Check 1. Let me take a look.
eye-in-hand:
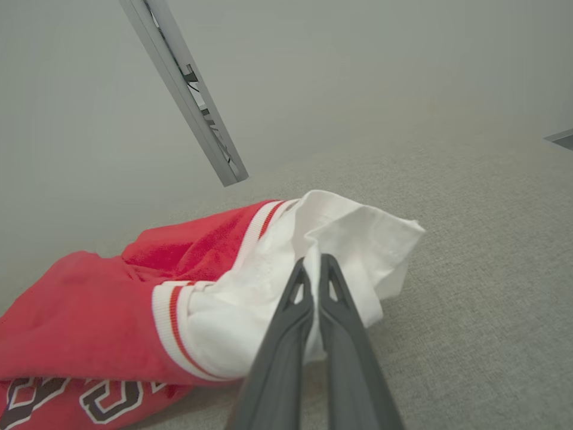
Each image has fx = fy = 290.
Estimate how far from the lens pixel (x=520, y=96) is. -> Looks like 678 millimetres.
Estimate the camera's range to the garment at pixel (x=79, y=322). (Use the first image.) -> Roughly 147 millimetres from the viewpoint.
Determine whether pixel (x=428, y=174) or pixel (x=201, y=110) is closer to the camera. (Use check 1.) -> Pixel (x=428, y=174) is nearer the lens.
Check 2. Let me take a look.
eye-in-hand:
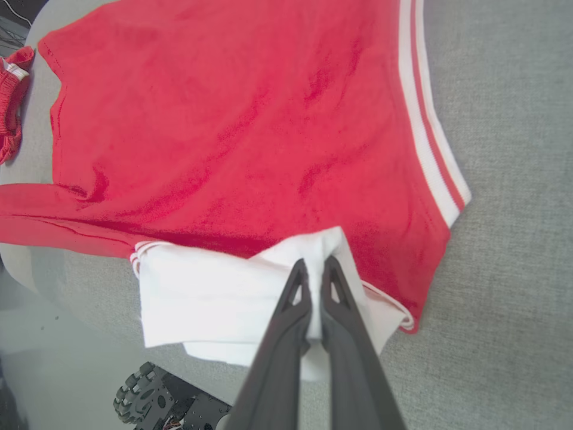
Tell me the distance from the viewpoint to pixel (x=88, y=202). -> Around 266 millimetres.
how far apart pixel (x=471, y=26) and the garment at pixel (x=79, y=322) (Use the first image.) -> I get 800 millimetres.
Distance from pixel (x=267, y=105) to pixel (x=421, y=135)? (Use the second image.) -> Approximately 96 millimetres.
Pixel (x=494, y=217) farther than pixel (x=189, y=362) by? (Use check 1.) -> Roughly 93 millimetres.
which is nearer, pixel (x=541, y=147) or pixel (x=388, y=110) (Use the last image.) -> It's pixel (x=541, y=147).
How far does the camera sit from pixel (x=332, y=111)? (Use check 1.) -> 668 millimetres from the camera.
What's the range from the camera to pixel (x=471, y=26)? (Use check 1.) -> It's about 585 millimetres away.
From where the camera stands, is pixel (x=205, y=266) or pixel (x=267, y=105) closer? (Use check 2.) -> pixel (x=205, y=266)
